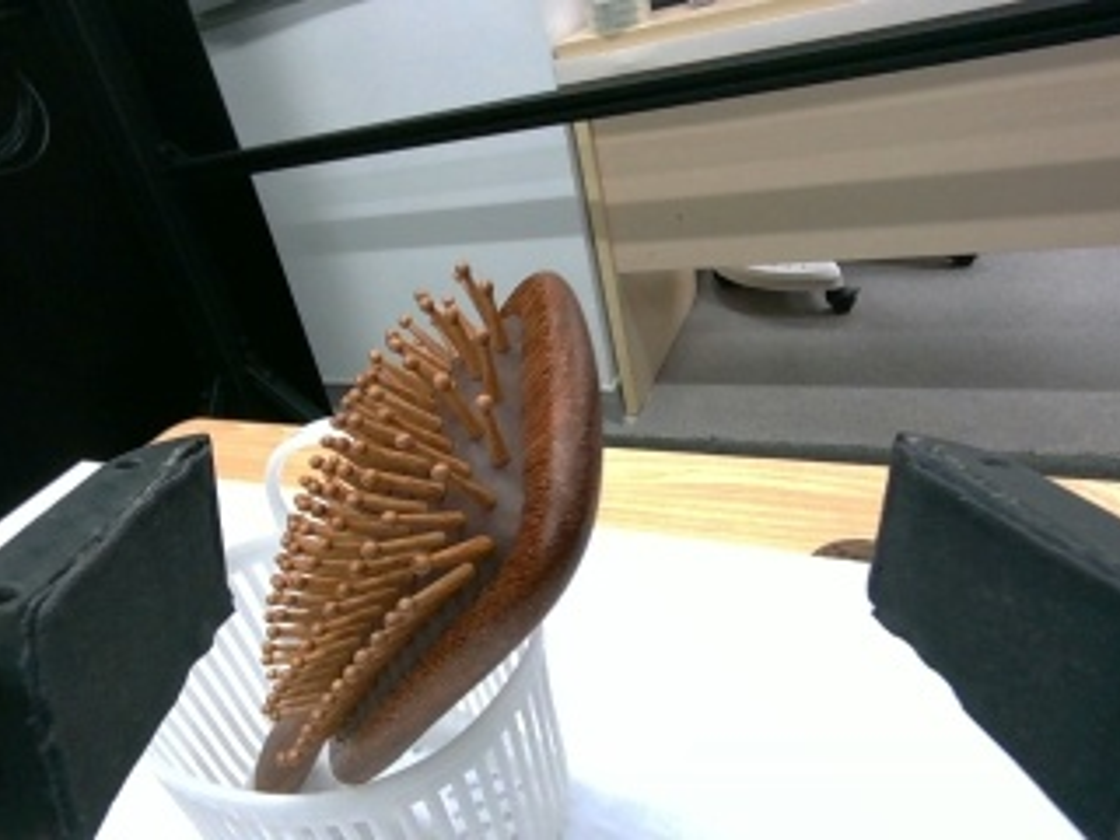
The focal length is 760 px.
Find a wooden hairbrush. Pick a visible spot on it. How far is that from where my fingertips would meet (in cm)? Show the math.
Where the fingertips would meet: pixel (541, 463), depth ≈ 11.2 cm
Wooden hairbrush: pixel (439, 526), depth ≈ 13.4 cm
Forward = object depth - fingertip depth = 13.4 - 11.2 = 2.2 cm
Right of the fingertips ≈ -1.6 cm
Down from the fingertips ≈ 1.2 cm
Distance = √(forward² + right² + down²) = √(2.2² + (-1.6)² + 1.2²) = 3.0 cm
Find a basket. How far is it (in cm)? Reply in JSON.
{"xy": [474, 785], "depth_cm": 20.1}
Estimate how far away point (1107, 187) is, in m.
1.06
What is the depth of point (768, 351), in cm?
166.9
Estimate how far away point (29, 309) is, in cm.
135.5
